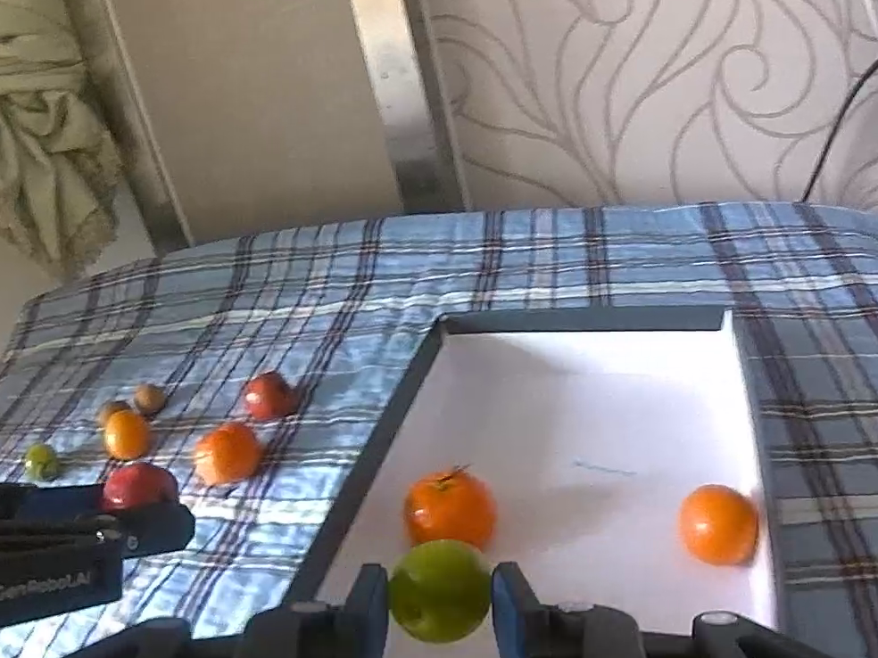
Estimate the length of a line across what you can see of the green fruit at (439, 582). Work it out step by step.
Actual span: about 2.3 cm
Edges: (439, 540), (439, 642)
Span in the image = 642 - 540 = 102 px
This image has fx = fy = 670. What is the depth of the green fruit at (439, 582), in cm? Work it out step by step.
Distance from the camera = focal length * actual span / span in the image = 670 * 2.3 / 102 = 15.1 cm
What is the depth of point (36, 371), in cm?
57.5
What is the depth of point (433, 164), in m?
0.634
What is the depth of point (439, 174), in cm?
64.0
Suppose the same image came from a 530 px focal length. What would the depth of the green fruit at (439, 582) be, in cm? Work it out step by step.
Distance from the camera = focal length * actual span / span in the image = 530 * 2.3 / 102 = 12.0 cm
